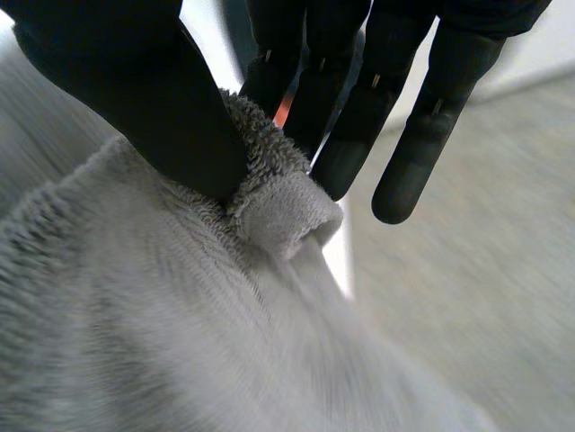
Between the spot at (416, 337) and the spot at (498, 61), the one that lies farther from the camera is the spot at (498, 61).
From the spot at (493, 278) to the spot at (539, 415) it is 7.8 inches.
Checking the spot at (525, 128) against the spot at (539, 415), the farther from the camera turns out to be the spot at (525, 128).
The depth of the spot at (493, 278) is 23.0 inches.
The estimated depth of the spot at (560, 294) from the camera is 20.8 inches.
The z-distance from the camera to the spot at (487, 280) is 23.1 inches.
The vector from the spot at (560, 294) to the spot at (416, 337) has a length of 8.7 inches.
